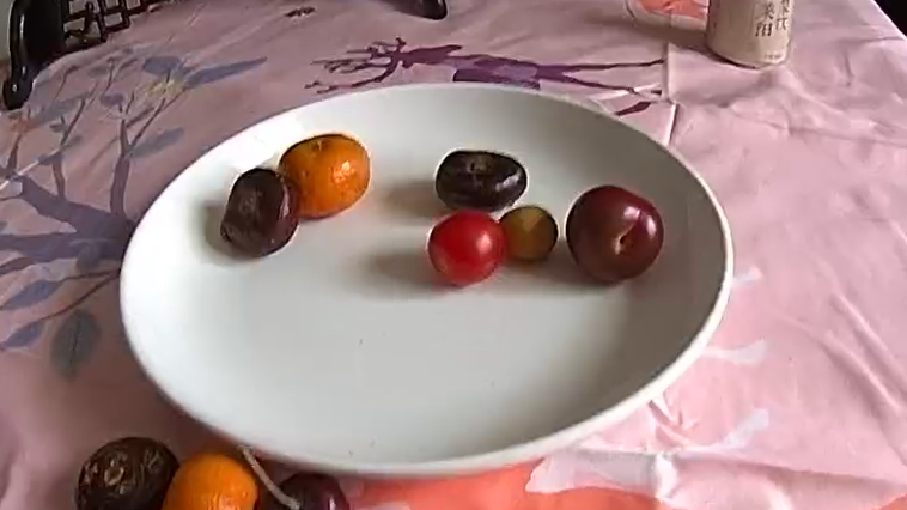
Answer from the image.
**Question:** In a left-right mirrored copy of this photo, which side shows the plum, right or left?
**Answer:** left

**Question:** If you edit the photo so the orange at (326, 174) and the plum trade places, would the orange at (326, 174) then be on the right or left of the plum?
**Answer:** right

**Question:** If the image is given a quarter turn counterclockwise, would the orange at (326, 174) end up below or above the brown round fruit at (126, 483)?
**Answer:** above

